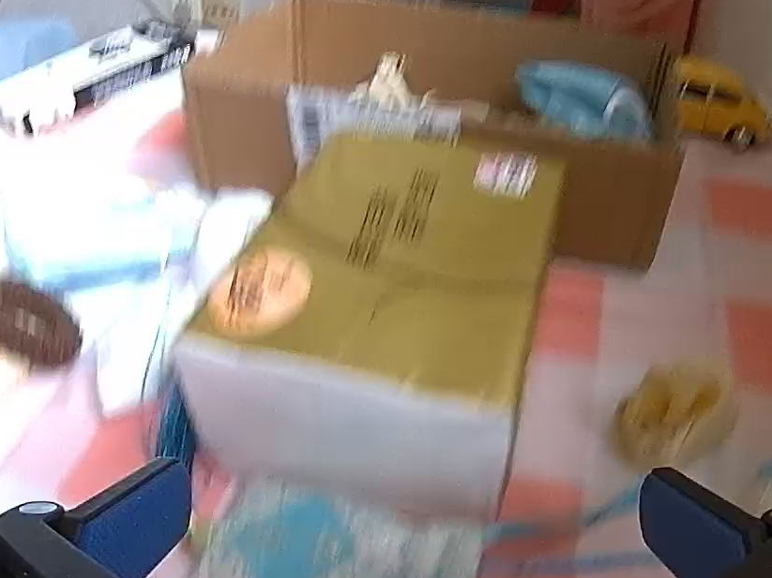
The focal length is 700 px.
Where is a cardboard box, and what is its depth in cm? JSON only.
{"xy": [355, 360], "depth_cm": 17.8}
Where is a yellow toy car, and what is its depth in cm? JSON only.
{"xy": [715, 106], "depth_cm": 40.1}
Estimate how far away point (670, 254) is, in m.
0.32
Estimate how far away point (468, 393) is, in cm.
17.1
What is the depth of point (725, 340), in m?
0.27
